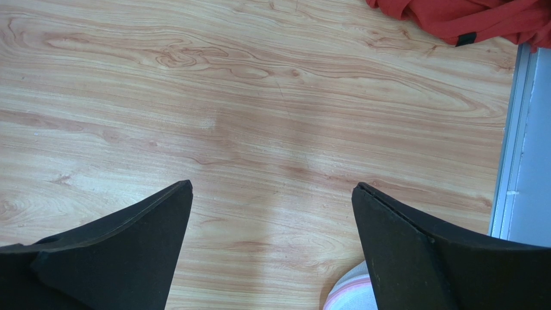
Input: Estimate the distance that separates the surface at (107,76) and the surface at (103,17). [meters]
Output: Approximately 0.069 m.
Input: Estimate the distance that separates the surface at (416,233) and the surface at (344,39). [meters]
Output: Approximately 0.294 m.
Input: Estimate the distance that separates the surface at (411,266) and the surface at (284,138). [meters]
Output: Approximately 0.246 m.
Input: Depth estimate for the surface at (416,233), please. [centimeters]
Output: I'd say 8.3 cm.
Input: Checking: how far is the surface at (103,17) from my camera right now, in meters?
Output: Looks like 0.316 m.
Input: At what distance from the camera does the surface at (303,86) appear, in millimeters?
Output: The camera is 325 mm from the surface at (303,86).
